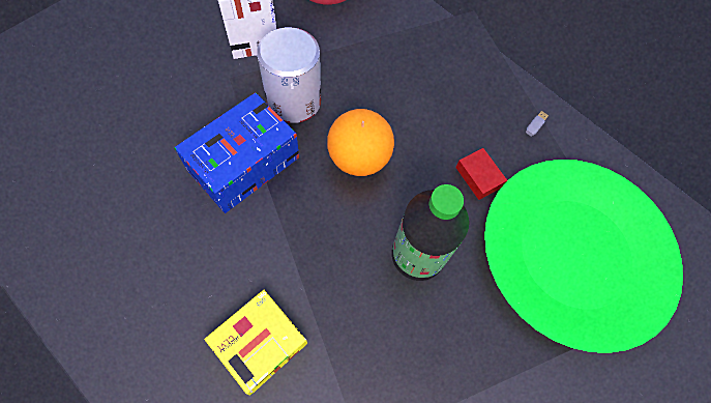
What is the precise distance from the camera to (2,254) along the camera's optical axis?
1.970 feet

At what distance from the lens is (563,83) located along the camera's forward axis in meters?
1.58

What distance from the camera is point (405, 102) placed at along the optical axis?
708 millimetres

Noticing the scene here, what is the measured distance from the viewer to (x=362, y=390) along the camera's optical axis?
0.56 meters

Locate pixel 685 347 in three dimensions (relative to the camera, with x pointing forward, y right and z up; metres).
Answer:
(0.592, 0.388, -0.171)

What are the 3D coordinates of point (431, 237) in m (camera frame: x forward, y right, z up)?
(0.492, 0.073, -0.035)

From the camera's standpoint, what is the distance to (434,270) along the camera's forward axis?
57.4 cm

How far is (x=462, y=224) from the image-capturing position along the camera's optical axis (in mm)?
495

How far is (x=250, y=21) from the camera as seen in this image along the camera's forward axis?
665mm

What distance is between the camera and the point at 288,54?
596 millimetres

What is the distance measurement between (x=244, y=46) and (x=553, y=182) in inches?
18.00

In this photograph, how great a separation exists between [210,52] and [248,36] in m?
0.07

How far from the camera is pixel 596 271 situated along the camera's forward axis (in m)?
0.62

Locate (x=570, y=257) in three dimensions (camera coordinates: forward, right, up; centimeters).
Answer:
(62.5, 26.7, -6.9)

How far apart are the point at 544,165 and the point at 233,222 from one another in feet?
1.33

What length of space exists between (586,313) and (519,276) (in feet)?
0.29
